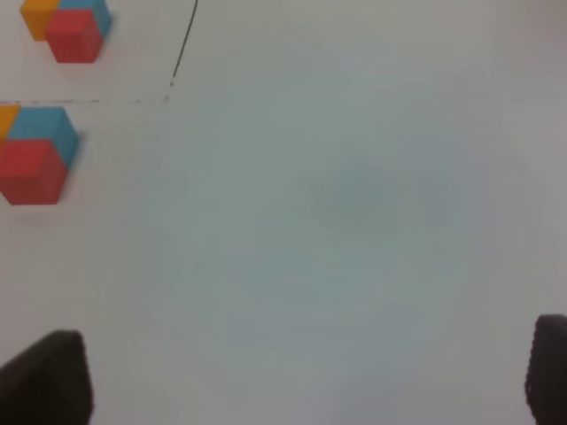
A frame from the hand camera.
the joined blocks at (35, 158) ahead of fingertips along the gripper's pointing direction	32.4 centimetres.
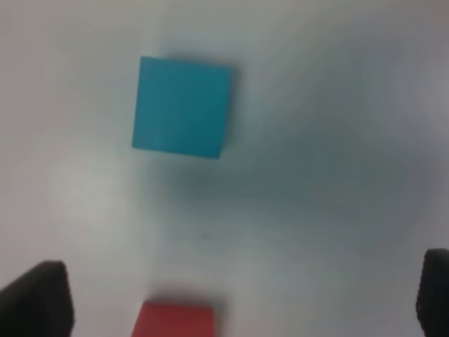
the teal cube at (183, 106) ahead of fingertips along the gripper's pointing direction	8.1 centimetres.
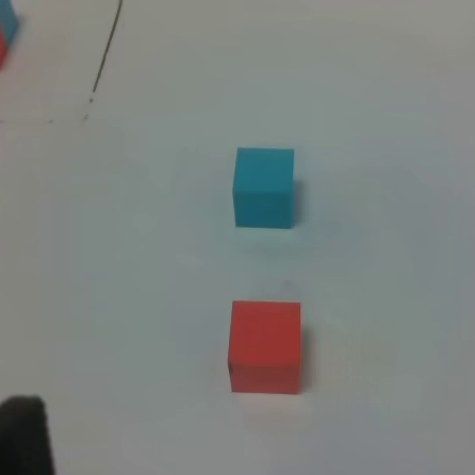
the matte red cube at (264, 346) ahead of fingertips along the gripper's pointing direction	21.2 centimetres.
